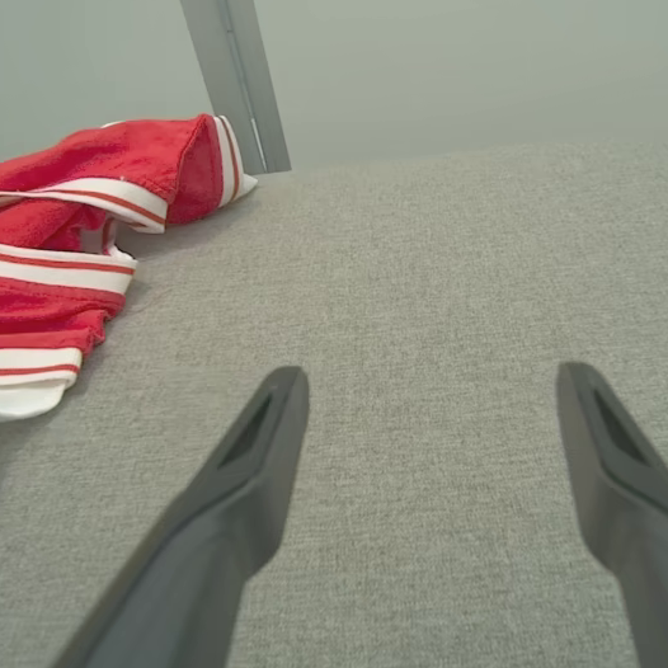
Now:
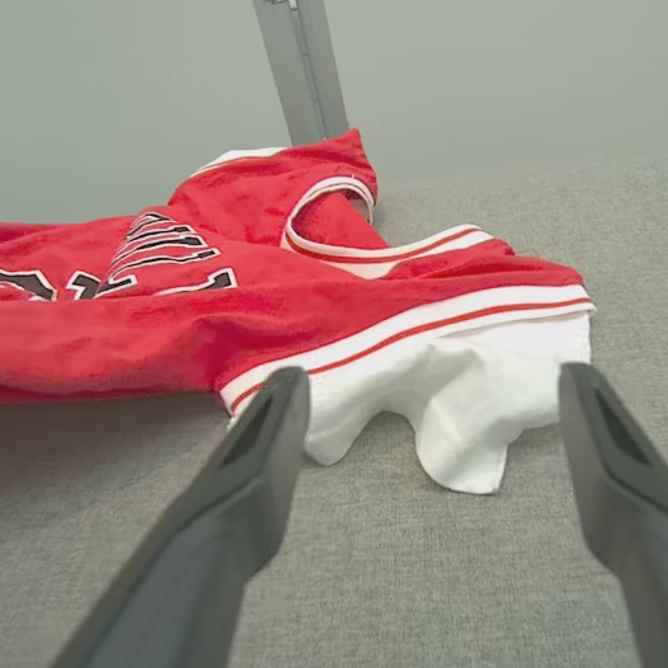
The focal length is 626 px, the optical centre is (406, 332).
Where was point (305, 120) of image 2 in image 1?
[230, 100]
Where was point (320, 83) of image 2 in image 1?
[248, 62]
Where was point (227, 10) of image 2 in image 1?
out of view
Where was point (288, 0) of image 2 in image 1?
out of view
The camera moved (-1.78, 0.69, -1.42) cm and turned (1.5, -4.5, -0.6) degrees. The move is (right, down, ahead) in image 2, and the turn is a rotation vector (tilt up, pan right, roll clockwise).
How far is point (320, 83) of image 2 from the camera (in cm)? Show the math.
Match in image 1: (248, 62)
Lens distortion: small
Without the rotation = (248, 62) rotated by (-1.5, 4.5, 0.6) degrees = (303, 84)
Parallax in x = 303 - 320 = -17 px
Pixels from centre = 303 - 406 = -103 px
Depth = (focal length * move right - pixels from centre * move ahead) / parallax = (626 * (-1.78) - (-103) * (-1.42)) / (-17) = (-1114.28 - 146.26) / (-17) = -1260.54 / (-17) = 74.1 cm
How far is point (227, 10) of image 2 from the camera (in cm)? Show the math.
Match in image 1: out of view, so can't triangulate
Depth ≈ 68.0 cm
